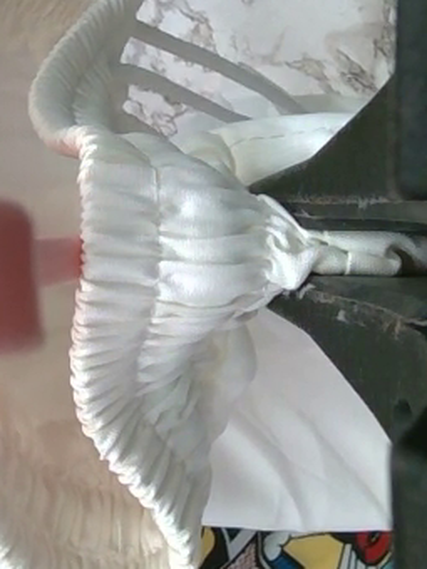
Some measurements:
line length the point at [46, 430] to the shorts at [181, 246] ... 1.7 inches.
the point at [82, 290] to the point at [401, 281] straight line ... 1.8 inches.
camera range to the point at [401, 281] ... 2.9 inches.
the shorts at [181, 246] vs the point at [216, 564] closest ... The shorts at [181, 246].
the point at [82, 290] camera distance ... 4.0 inches.
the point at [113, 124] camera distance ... 4.7 inches.
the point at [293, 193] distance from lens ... 4.4 inches.
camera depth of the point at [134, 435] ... 4.5 inches.
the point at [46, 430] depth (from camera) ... 5.0 inches.
